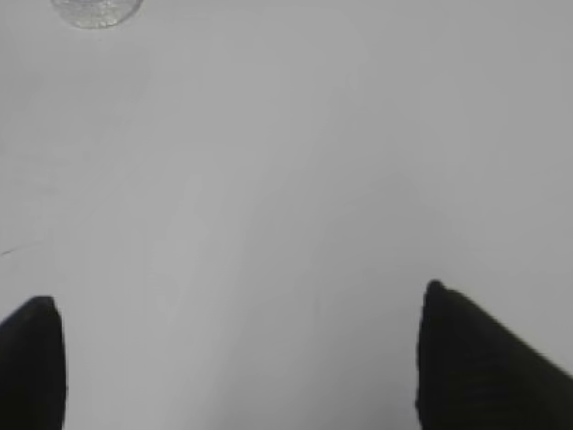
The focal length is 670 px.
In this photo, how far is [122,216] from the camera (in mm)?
391

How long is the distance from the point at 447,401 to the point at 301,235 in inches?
11.08

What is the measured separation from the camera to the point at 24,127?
0.425 meters

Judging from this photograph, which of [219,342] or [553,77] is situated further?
[553,77]

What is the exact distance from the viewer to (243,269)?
1.234ft

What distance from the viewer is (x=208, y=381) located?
0.340m

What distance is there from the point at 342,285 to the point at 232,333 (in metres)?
0.066

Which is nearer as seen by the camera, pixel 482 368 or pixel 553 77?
pixel 482 368

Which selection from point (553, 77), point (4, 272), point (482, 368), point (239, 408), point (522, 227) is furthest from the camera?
point (553, 77)

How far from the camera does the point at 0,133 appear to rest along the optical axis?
0.420 meters

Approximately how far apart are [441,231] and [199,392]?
0.544 ft

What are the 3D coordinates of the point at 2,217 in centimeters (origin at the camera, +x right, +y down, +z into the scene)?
(-16.6, 0.2, 38.5)

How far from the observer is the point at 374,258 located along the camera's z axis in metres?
0.385

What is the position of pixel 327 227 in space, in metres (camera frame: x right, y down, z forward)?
(0.024, 0.007, 0.395)

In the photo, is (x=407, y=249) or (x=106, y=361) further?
(x=407, y=249)

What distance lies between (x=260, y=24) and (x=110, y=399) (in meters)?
0.289

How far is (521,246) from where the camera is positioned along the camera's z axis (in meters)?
0.395

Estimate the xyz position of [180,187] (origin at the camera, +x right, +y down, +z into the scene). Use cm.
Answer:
(-6.4, -1.7, 40.5)

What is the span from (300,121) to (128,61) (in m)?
0.130

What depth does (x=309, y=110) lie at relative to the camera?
0.446 m

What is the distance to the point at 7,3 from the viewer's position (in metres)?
0.490

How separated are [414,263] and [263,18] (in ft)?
0.731

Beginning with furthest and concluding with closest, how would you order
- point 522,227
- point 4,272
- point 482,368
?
point 522,227
point 4,272
point 482,368
